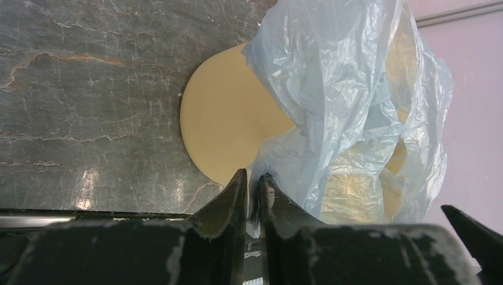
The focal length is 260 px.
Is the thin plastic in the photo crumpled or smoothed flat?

crumpled

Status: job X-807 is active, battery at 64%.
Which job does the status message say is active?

X-807

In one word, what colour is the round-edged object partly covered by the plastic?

Beige

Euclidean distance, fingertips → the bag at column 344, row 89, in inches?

about 2.8in

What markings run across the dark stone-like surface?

It has thin, irregular veins, some of them brownish and some pale.

